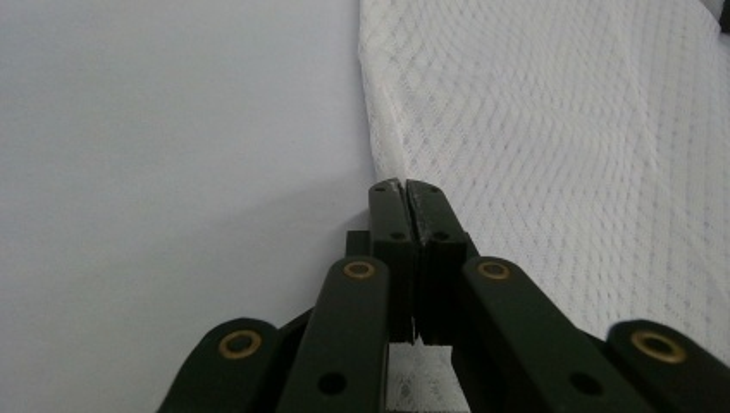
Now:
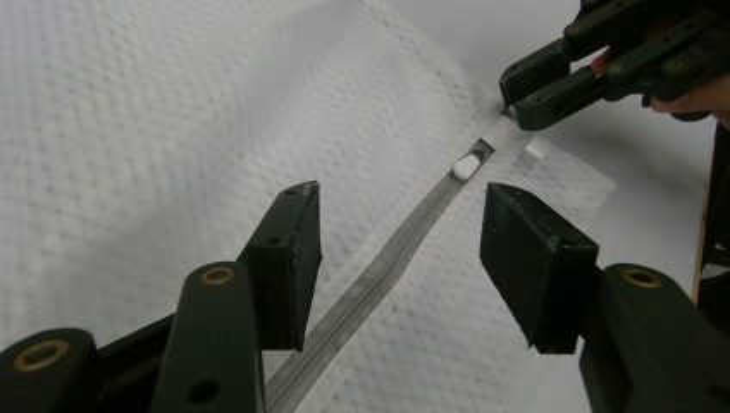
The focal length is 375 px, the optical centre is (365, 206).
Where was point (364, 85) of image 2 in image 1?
[652, 48]
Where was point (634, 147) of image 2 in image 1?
out of view
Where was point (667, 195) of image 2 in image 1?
out of view
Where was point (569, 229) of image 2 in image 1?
on the gripper
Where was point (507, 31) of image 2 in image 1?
out of view
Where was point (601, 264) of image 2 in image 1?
on the gripper
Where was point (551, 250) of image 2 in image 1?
on the gripper
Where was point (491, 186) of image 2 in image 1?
on the gripper
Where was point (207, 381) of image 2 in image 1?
on the gripper
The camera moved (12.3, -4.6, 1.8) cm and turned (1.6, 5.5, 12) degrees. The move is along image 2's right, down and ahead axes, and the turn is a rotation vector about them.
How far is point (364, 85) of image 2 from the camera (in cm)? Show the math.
Match in image 1: (652, 48)
Lens distortion: small
Corrected for the turn = (652, 48) rotated by (-1.6, -5.5, -12) degrees = (562, 21)
Shift in x = 562 - 364 = 198 px
Pixels from centre = 562 - 365 = 197 px
Depth = (focal length * move right - pixels from centre * move ahead) / shift = (375 * 12.3 - 197 * 1.8) / 198 = (4612.5 - 354.6) / 198 = 4257.9 / 198 = 21.5 cm
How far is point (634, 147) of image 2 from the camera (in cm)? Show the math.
Match in image 1: out of view, so can't triangulate
Depth: about 28.3 cm
